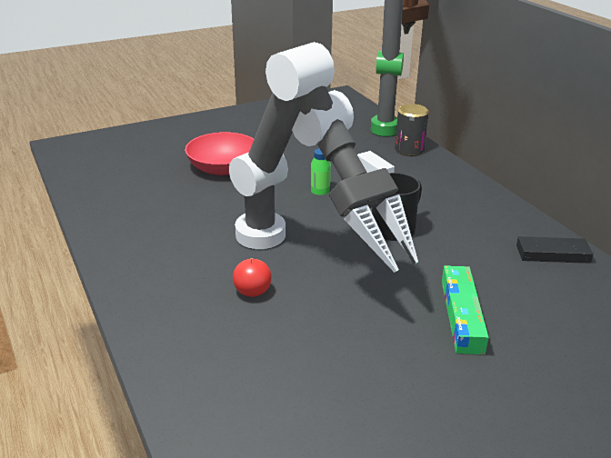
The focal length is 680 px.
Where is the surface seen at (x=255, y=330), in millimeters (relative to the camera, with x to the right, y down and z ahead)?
(-82, 167, 1123)

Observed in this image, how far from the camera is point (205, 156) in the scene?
64.36 inches

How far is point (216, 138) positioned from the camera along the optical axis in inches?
65.25

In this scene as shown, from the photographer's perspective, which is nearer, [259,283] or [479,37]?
[259,283]

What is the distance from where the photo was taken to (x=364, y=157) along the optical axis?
1578 millimetres

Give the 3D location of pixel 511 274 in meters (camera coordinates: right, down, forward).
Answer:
(0.383, 0.085, 1.259)

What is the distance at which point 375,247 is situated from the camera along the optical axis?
109.1 centimetres

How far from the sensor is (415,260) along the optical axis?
1.108m

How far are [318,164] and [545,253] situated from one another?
50.1 centimetres

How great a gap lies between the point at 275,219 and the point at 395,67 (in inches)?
22.40

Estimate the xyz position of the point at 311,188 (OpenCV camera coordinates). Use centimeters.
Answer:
(1.3, -9.0, 151.4)

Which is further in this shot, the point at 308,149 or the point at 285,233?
the point at 308,149

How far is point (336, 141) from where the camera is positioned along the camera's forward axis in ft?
3.702

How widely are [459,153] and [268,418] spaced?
1.350 meters

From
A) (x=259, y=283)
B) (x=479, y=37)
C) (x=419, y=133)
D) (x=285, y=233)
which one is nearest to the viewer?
(x=259, y=283)

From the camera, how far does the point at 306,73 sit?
1.060m

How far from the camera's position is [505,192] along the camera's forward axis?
1525 mm

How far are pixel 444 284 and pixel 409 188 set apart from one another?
247 millimetres

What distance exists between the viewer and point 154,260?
1.290 meters

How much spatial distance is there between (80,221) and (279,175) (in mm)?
443

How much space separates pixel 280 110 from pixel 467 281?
43.6cm

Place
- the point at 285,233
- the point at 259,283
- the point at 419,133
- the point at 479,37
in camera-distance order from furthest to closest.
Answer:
the point at 479,37, the point at 419,133, the point at 285,233, the point at 259,283
